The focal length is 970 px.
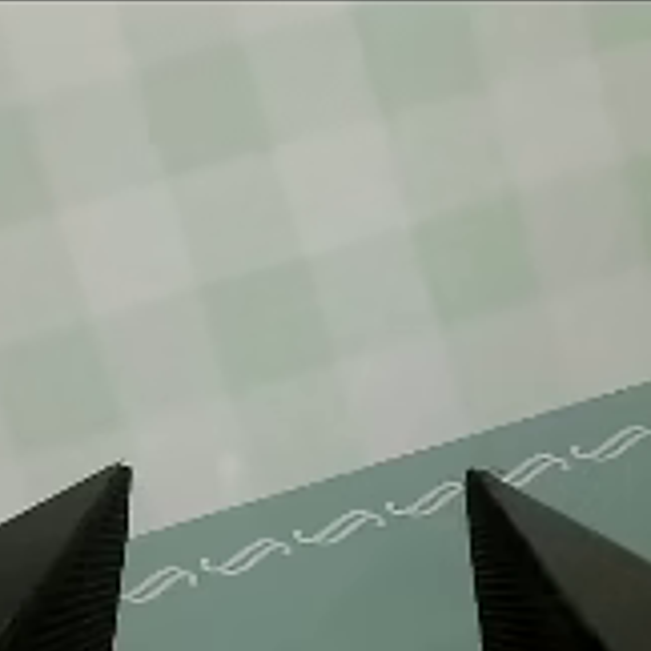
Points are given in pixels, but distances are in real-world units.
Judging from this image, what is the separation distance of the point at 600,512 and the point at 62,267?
20.9cm

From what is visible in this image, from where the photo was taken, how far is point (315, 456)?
13.37 inches

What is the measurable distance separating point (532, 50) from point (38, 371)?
0.205 metres

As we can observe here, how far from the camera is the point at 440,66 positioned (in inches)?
13.32

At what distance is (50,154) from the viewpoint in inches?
13.01

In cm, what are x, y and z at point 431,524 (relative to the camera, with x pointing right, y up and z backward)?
(3.8, -7.1, -34.3)

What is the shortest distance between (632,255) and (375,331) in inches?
3.76

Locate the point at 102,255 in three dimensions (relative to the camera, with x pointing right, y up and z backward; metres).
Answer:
(-0.077, 0.024, -0.333)

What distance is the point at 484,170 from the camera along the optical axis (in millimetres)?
340

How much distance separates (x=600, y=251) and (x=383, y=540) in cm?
12.8

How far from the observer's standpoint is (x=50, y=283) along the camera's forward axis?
0.332 metres

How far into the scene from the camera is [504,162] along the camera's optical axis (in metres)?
0.341

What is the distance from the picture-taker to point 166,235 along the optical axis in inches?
13.14

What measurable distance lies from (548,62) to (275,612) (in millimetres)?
216

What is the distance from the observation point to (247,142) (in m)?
0.335

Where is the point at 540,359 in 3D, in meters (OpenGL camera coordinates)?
(0.076, -0.012, -0.344)

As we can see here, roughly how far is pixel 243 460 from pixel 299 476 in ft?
0.068

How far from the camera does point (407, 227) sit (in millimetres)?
339
